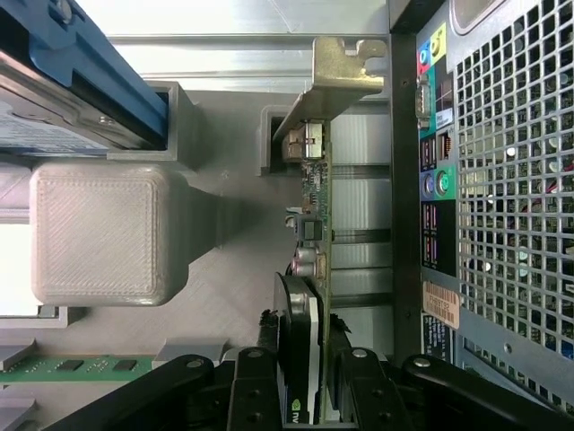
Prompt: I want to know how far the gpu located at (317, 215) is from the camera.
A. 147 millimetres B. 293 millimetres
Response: A

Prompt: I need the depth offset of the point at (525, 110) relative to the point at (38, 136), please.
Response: -23 millimetres

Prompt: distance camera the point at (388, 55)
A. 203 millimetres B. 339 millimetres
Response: A

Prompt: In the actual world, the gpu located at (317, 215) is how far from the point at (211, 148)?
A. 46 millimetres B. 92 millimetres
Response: B

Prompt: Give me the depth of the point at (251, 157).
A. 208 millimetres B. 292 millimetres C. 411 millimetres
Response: A

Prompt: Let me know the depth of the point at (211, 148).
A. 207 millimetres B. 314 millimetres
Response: A

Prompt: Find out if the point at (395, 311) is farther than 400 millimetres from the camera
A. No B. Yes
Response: A

